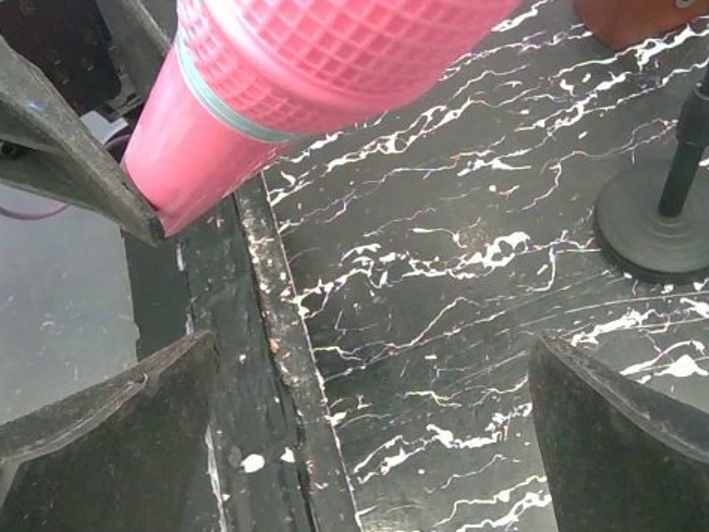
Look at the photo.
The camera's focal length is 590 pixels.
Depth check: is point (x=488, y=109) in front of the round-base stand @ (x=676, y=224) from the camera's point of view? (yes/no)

No

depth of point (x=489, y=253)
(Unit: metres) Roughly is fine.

0.49

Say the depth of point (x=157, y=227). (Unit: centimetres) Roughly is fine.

18

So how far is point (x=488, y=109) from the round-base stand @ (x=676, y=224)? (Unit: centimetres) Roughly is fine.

21

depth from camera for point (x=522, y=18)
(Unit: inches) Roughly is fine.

24

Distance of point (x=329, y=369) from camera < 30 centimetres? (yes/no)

No

